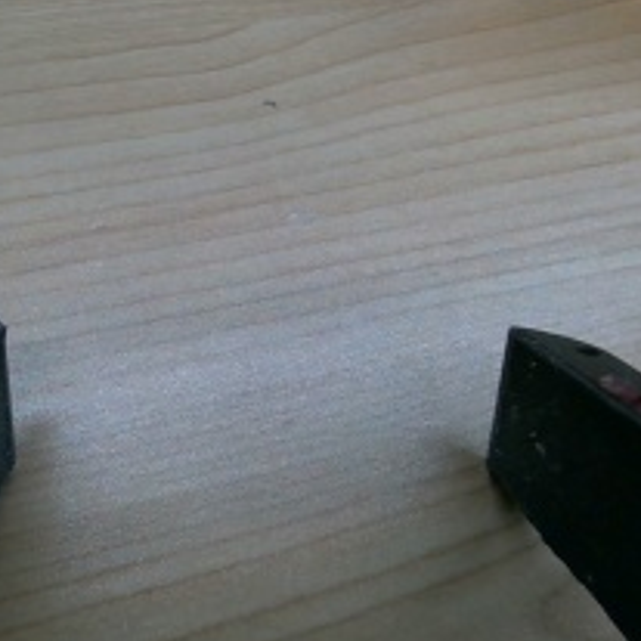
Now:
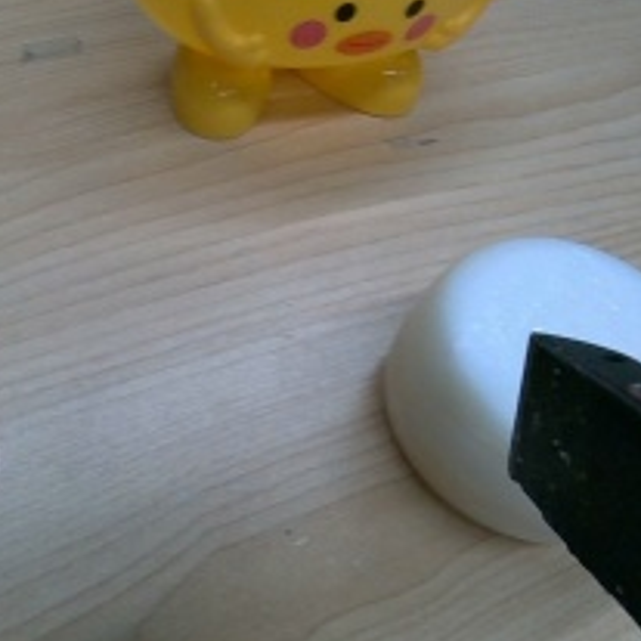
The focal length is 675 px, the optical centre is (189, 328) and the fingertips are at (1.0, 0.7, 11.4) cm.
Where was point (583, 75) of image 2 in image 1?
out of view
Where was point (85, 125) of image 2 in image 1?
out of view
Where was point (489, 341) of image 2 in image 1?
out of view
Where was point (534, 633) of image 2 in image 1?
out of view
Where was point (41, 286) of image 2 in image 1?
[375, 148]
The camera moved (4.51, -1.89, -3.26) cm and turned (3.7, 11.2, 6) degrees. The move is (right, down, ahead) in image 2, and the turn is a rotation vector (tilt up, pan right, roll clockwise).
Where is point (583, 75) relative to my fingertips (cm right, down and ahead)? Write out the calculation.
In image 1: out of view, so can't triangulate
Depth by eye ≈ 26.0 cm
Right of the camera ≈ 15.4 cm
Down from the camera ≈ -9.9 cm
From the fingertips = (right, down, depth) - fingertips = (15.4, -9.9, 26.0) - (1.0, 0.7, 11.4) = (14.4, -10.6, 14.6) cm
If I closed now, would that point be between the fingertips? no
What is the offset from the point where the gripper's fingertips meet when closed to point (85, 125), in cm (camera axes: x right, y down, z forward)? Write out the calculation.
In image 1: out of view, so can't triangulate
Depth by eye ≈ 21.0 cm
Right of the camera = (x - centre x) × depth / focal length = (85 - 189) × 21.0 / 675 = -3.2 cm
Down from the camera = (y - centre y) × depth / focal length = (125 - 328) × 21.0 / 675 = -6.3 cm
From the fingertips = (right, down, depth) - fingertips = (-3.2, -6.3, 21.0) - (1.0, 0.7, 11.4) = (-4.2, -7.0, 9.6) cm
If I closed now, would that point be between the fingertips? no
